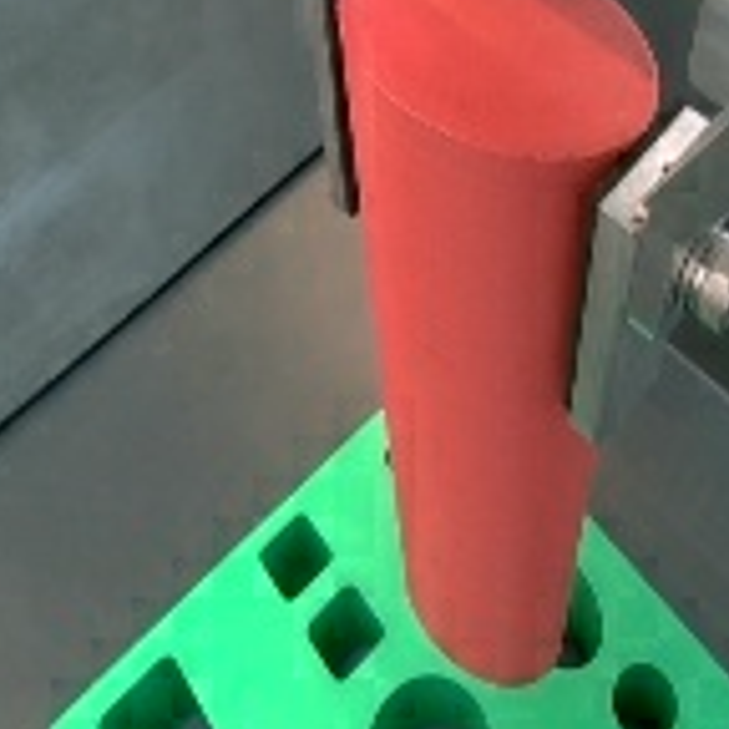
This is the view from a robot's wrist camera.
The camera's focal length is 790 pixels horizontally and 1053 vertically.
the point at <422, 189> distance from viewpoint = 0.124 metres
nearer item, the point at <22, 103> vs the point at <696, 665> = The point at <696, 665>
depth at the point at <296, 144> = 0.568 metres
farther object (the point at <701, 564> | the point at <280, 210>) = The point at <280, 210>
